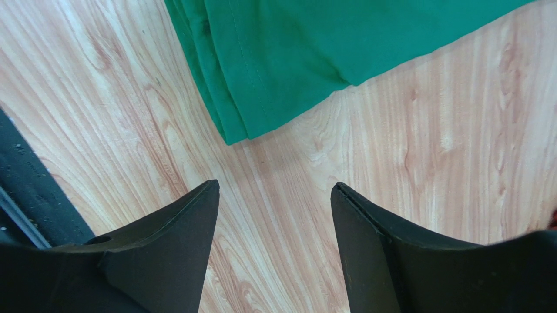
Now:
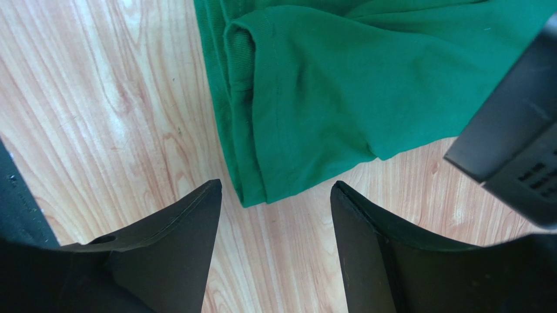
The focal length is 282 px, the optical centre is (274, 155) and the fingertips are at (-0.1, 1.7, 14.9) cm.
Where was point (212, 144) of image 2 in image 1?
[190, 91]
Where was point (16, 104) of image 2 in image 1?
[7, 71]
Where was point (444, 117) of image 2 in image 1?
[409, 35]
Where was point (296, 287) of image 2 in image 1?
[296, 226]
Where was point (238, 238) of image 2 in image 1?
[231, 182]
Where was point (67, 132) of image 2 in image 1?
[56, 92]
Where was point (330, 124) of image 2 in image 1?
[294, 53]
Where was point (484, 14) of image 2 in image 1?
out of view
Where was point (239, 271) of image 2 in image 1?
[239, 215]
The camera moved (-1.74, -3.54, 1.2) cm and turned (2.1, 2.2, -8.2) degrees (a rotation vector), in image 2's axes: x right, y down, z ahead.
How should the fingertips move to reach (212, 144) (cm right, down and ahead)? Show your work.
In image 1: (190, 91)
Lens distortion: small
With the camera's turn undone = (190, 91) rotated by (-2.1, -2.2, 8.2) degrees = (188, 89)
Disparity in y = 89 - 144 = -55 px
Pixels from centre = 89 - 155 = -66 px
Depth = (focal length · move down - pixels from centre · move ahead) / disparity = (282 · (-3.54) - (-66) · 1.2) / (-55) = (-998.28 - (-79.2)) / (-55) = -919.08 / (-55) = 16.7 cm
Right of the camera = (x - centre x) · depth / focal length = (212 - 274) · 16.7 / 282 = -3.7 cm
Down from the camera = (y - centre y) · depth / focal length = (144 - 155) · 16.7 / 282 = -0.7 cm
From the fingertips = (right, down, depth) - fingertips = (-3.7, -0.7, 16.7) - (-0.1, 1.7, 14.9) = (-3.6, -2.4, 1.8) cm
Between the fingers? no
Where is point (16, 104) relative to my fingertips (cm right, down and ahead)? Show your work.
In image 1: (7, 71)
Lens distortion: small
With the camera's turn undone = (7, 71) rotated by (-2.1, -2.2, 8.2) degrees = (4, 41)
Disparity in y = 41 - 104 = -63 px
Pixels from centre = 41 - 155 = -114 px
Depth = (focal length · move down - pixels from centre · move ahead) / disparity = (282 · (-3.54) - (-114) · 1.2) / (-63) = (-998.28 - (-136.8)) / (-63) = -861.48 / (-63) = 13.7 cm
Right of the camera ≈ -12.7 cm
Down from the camera ≈ -2.5 cm
From the fingertips = (right, down, depth) - fingertips = (-12.7, -2.5, 13.7) - (-0.1, 1.7, 14.9) = (-12.6, -4.2, -1.2) cm
Between the fingers? no
